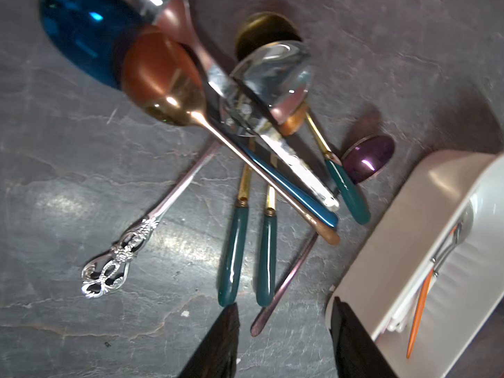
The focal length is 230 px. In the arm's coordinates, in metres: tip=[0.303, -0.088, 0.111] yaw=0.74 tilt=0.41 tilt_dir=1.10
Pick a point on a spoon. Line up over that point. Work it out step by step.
Spoon: at (366, 157)
Going straight down, the gripper lands at: (240, 216)
Offset right in the picture ≈ 0.101 m
Offset up in the picture ≈ 0.036 m
Picture right, in the arm's axes = (cos(yaw), sin(yaw)) = (cos(0.74), sin(0.74)) = (0.738, 0.674)
Picture up, in the arm's axes = (-sin(yaw), cos(yaw)) = (-0.674, 0.738)
Move = offset right · picture right + offset up · picture up = 0.101 · (0.738, 0.674) + 0.036 · (-0.674, 0.738) = (0.050, 0.095) m
New position = tip + move = (0.303, -0.088) + (0.050, 0.095) = (0.353, 0.007) m
Distance to move = √(0.050² + 0.095²) = 0.107 m
Lined up already (within 0.02 m)? 0.107 ≥ 0.02, so no
